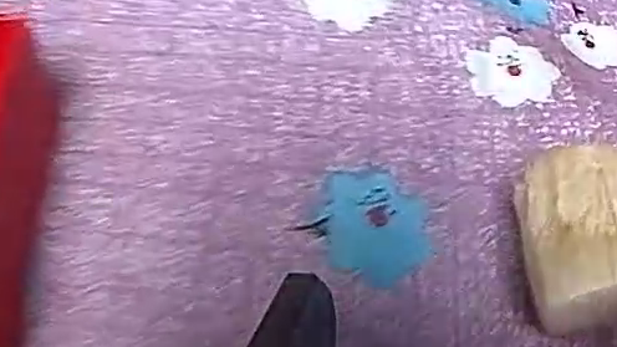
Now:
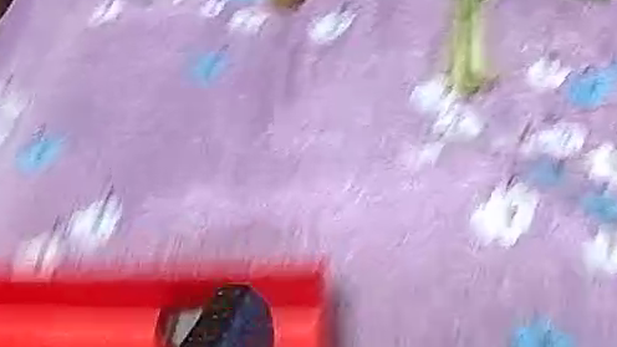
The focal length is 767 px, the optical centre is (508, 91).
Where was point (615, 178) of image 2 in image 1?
out of view
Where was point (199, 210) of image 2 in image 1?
out of view
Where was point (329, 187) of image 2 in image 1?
out of view
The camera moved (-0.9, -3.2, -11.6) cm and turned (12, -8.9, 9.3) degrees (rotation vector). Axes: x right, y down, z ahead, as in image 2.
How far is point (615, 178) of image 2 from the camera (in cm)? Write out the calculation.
Same point in image 1: out of view, so can't triangulate
Estimated depth: about 32.9 cm
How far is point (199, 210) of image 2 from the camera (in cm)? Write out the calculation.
Same point in image 1: out of view, so can't triangulate
Estimated depth: about 32.0 cm
